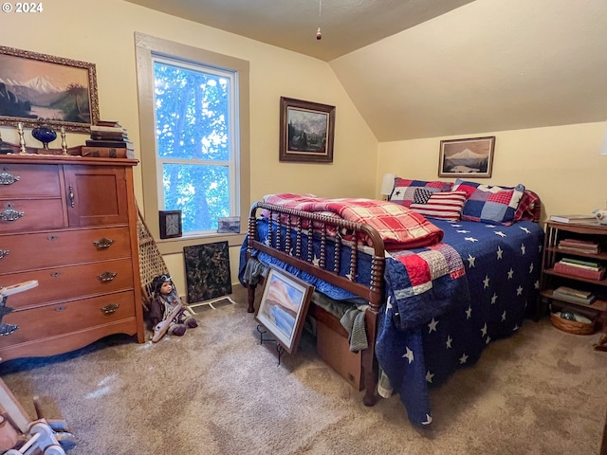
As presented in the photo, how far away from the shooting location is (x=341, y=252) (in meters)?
1.66

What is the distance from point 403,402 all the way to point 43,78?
2787 mm

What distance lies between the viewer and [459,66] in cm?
261

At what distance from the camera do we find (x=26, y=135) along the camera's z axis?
6.66 ft

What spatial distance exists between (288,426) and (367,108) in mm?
3205

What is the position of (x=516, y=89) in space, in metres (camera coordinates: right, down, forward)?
(1.70, -1.10, 2.55)

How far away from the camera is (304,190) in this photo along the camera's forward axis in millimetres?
3426

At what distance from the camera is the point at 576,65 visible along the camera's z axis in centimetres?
219

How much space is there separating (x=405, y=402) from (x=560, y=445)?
2.09 ft

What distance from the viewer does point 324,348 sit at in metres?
1.84

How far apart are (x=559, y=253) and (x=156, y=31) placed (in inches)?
139

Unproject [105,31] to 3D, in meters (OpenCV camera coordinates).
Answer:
(-1.36, -1.35, 2.20)

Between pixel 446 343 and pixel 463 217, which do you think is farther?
pixel 463 217

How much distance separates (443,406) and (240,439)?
3.17 ft

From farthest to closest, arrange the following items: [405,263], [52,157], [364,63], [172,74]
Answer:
1. [364,63]
2. [172,74]
3. [52,157]
4. [405,263]

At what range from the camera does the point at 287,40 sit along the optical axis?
111 inches

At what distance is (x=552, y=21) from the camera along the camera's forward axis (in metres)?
2.01

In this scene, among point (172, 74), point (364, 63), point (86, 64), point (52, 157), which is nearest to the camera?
point (52, 157)

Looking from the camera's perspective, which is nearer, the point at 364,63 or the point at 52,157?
the point at 52,157

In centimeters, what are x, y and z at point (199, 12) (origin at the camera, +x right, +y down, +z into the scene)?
(-77, -160, 237)

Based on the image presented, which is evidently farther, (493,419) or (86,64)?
(86,64)

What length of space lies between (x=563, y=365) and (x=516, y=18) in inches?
86.7

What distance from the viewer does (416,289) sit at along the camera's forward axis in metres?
1.36
